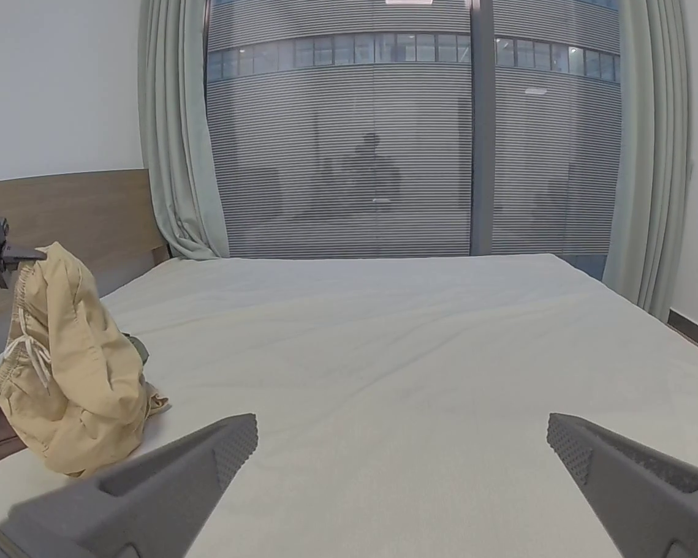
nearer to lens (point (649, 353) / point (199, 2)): point (649, 353)
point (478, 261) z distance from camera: 1.276 m
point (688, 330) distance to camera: 1.035 m
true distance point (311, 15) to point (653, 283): 2.196 m
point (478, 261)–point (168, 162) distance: 1.498 m
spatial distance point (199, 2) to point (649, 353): 2.186 m
